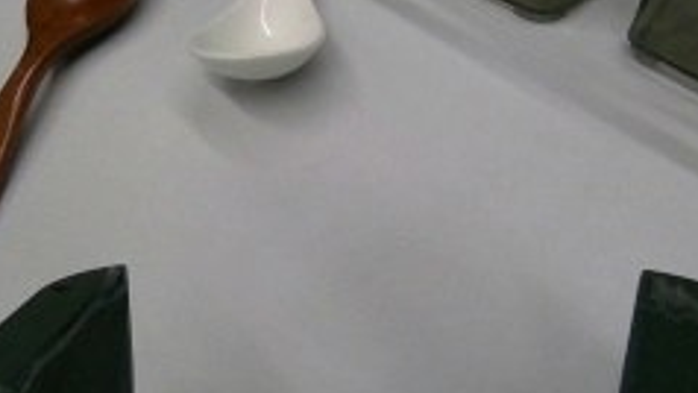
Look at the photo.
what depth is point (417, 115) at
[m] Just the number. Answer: 0.197
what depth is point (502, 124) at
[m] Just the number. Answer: 0.193
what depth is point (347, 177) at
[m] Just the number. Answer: 0.180
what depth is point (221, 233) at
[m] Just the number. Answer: 0.168
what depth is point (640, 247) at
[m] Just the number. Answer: 0.159
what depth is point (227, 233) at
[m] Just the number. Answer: 0.168
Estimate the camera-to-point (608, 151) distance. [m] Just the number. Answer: 0.183
